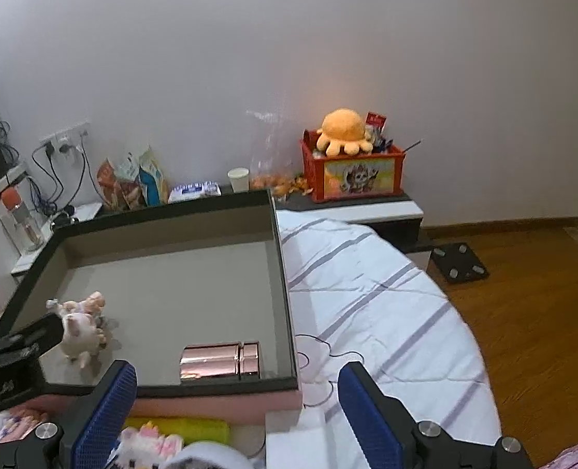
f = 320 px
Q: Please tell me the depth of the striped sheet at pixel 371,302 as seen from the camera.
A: The depth is 28.3 cm.
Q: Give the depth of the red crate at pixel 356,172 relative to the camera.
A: That's 104.0 cm.
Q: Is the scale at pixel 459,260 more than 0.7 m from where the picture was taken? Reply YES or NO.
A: YES
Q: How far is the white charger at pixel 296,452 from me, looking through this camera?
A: 16.0 cm or so.
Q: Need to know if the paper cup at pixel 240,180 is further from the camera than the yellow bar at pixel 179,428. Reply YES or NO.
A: YES
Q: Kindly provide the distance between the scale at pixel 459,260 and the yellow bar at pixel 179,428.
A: I'd say 152.3 cm.
